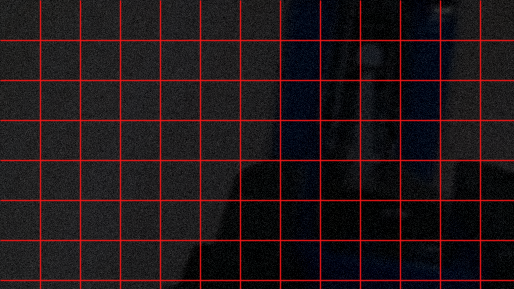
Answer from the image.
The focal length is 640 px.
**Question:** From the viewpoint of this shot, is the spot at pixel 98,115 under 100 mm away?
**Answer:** no

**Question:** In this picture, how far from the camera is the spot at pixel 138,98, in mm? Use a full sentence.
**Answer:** From where the picture was taken, the spot at pixel 138,98 is about 221 mm away.

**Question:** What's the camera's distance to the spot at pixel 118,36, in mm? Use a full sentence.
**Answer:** Along the camera's viewing axis, the spot at pixel 118,36 is 232 mm out.

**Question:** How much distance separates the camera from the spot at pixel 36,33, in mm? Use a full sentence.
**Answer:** From where the picture was taken, the spot at pixel 36,33 is about 235 mm away.

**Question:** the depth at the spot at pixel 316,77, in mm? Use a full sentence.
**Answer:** The spot at pixel 316,77 sits 208 mm from the camera.

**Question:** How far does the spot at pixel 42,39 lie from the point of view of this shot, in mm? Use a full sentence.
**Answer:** Along the camera's viewing axis, the spot at pixel 42,39 is 234 mm out.

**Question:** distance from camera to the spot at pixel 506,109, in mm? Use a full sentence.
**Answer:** From the lens, the spot at pixel 506,109 is about 210 mm away.

